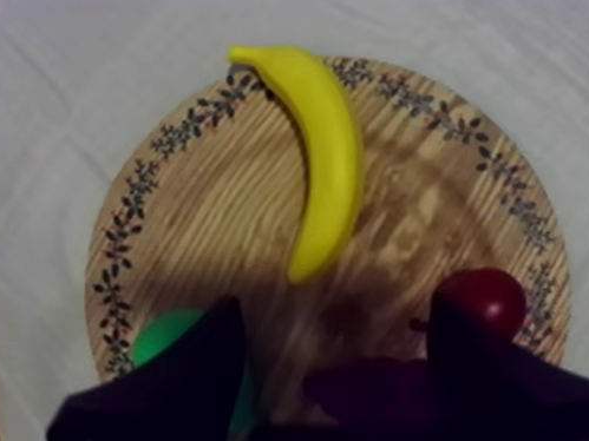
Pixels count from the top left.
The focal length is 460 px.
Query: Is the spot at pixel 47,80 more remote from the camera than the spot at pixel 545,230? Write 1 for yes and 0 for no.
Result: 1
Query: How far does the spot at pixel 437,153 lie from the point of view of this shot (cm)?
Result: 29
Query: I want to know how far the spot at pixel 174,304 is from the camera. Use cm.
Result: 29
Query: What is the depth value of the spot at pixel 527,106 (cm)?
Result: 30
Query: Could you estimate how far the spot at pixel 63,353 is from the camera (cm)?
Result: 30
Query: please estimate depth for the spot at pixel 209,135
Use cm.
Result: 31
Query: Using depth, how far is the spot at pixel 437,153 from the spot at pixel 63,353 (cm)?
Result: 30
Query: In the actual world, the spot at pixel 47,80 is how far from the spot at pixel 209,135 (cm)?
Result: 17
